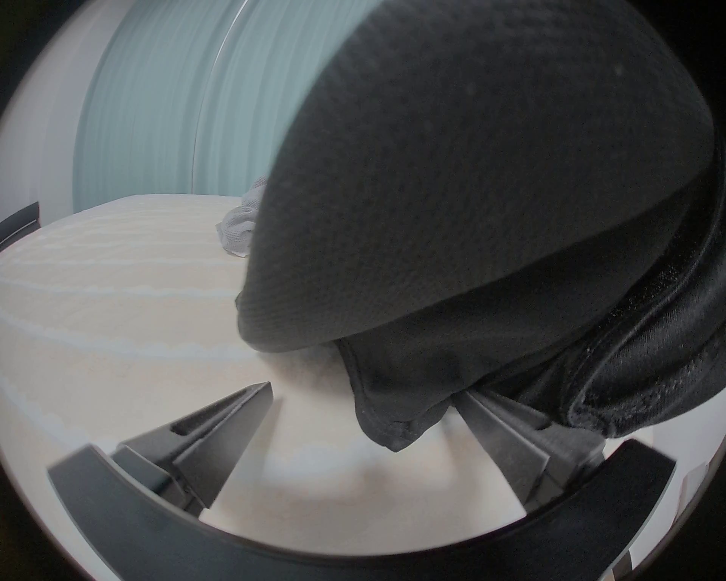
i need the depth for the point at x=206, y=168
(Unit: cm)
Approximately 102.5 cm.
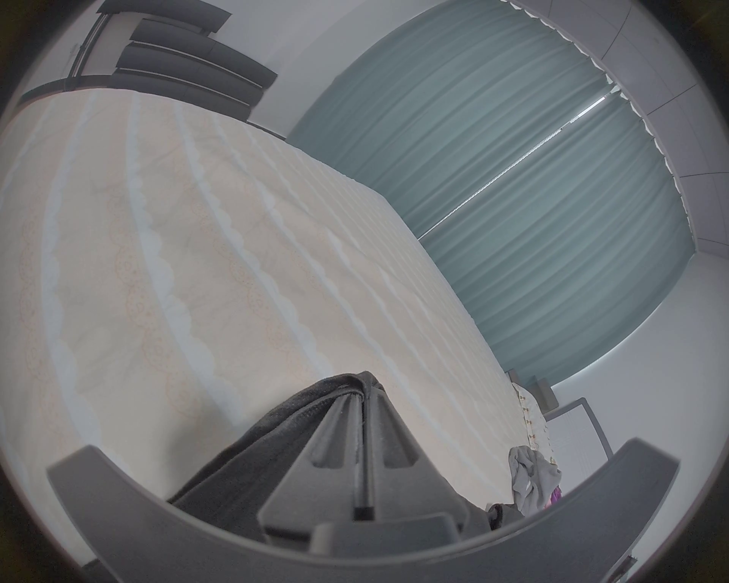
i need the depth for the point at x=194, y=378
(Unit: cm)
Approximately 8.3 cm.
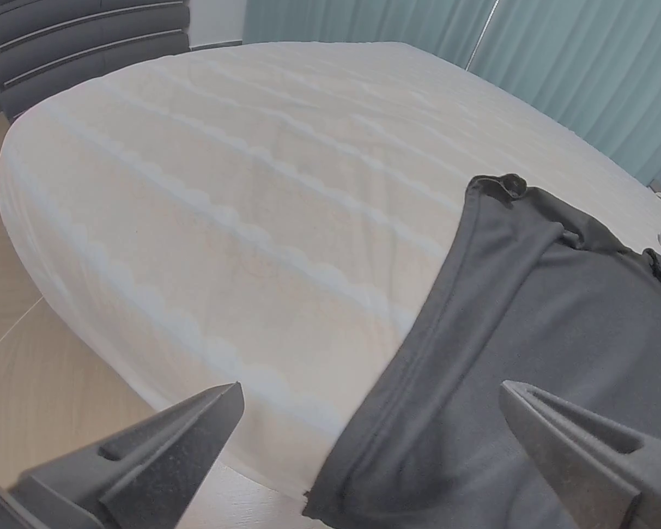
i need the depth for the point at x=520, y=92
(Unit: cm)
Approximately 114.9 cm.
